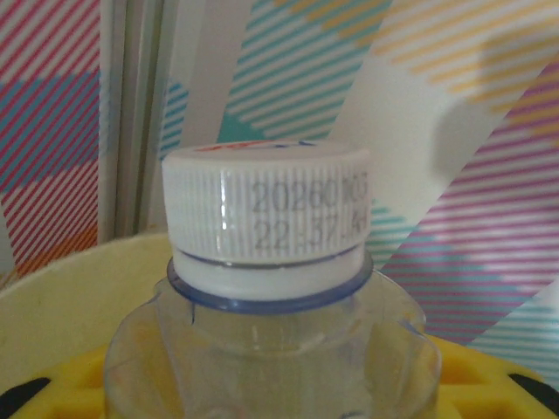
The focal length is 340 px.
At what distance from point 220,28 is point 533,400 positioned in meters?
0.271

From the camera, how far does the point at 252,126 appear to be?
10.91 inches

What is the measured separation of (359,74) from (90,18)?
0.192 meters

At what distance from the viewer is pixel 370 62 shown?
0.214 metres

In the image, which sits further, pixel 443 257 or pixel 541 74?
pixel 443 257

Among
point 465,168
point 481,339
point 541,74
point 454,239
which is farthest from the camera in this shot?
point 481,339

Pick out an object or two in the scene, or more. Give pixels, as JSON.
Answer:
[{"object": "white ribbed cap", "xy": [266, 214]}]

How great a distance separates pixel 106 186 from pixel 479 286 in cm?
34.3

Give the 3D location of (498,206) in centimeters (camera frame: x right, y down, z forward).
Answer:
(14.1, -0.3, 21.5)

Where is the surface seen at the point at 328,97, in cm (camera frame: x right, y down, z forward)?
(3.8, -7.8, 23.7)

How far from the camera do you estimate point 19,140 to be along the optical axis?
247 millimetres

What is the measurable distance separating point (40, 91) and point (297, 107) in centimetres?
18.3

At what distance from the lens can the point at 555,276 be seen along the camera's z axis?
216mm

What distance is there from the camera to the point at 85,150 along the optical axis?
305 mm

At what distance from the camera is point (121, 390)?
0.198 ft

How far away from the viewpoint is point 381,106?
223 millimetres

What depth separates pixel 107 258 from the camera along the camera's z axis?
0.657 ft

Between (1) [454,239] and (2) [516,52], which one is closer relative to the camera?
(2) [516,52]
